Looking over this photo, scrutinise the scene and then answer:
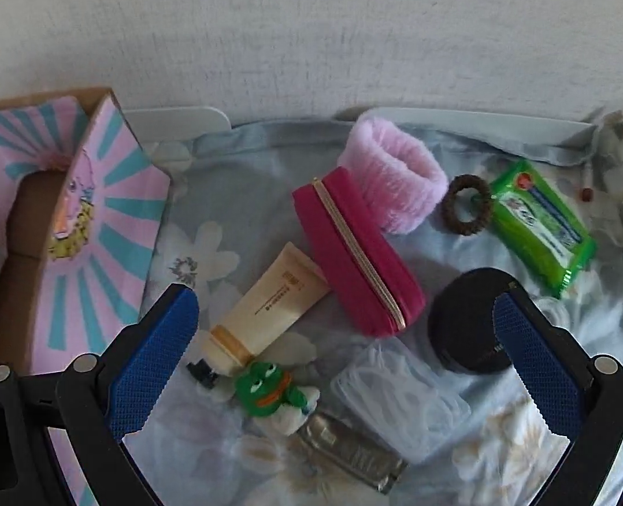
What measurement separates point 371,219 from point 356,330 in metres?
0.071

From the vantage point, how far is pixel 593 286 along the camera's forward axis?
8.66 inches

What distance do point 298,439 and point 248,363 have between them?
55 millimetres

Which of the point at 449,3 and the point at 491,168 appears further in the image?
the point at 491,168

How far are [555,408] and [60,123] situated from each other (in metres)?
0.293

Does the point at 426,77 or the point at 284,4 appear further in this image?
the point at 426,77

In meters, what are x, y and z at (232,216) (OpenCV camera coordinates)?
(-0.055, -0.024, 0.243)

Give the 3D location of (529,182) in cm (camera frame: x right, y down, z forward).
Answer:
(17.4, -5.2, 24.6)

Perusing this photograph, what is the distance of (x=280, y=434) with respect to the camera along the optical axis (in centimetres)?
19.7

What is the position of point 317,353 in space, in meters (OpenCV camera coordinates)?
(0.003, 0.061, 0.211)

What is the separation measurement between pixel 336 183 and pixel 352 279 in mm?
51

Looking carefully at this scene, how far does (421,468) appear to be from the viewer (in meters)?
0.188

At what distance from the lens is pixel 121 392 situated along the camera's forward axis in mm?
71

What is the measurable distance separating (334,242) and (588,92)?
0.839 feet

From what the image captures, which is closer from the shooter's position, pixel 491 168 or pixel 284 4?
pixel 284 4

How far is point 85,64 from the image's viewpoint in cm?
18.4

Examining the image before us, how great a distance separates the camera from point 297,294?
21.2cm

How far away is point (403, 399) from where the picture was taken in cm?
19.0

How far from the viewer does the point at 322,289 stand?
216mm

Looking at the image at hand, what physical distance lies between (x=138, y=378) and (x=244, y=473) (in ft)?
0.497

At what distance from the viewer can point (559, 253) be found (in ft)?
0.741
